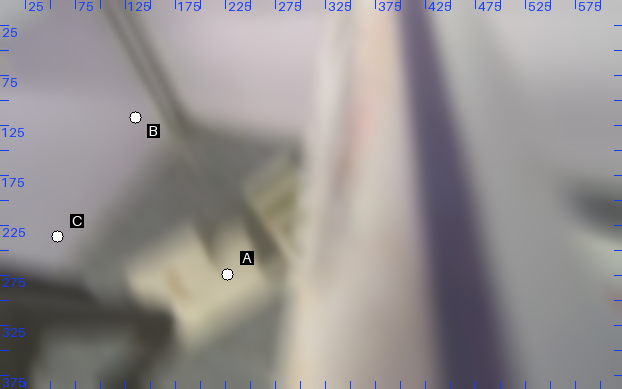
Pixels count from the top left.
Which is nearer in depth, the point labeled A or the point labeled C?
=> the point labeled A
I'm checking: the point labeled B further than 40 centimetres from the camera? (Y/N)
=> Y
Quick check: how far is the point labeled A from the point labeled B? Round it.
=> around 32 centimetres
